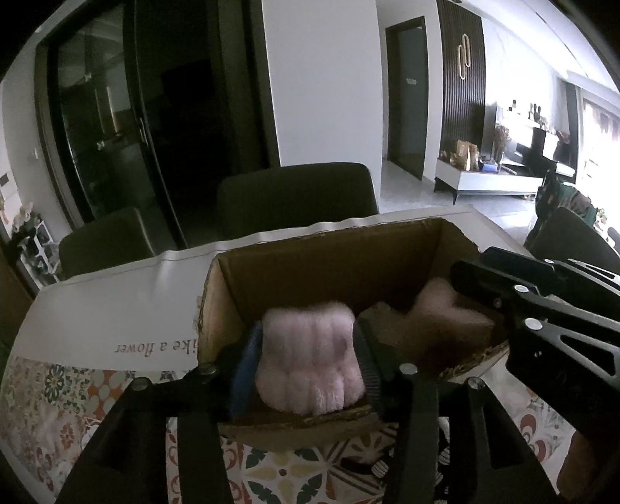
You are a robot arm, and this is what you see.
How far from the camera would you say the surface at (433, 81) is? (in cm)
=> 167.7 cm
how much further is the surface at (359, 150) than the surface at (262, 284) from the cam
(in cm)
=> 99.9 cm
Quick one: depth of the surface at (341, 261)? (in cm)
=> 22.5 cm
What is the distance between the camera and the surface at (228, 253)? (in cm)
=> 20.1 cm
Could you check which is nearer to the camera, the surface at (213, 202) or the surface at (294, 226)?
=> the surface at (294, 226)
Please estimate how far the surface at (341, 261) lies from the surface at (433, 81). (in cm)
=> 271.3 cm
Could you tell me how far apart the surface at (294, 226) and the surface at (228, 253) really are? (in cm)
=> 33.8 cm
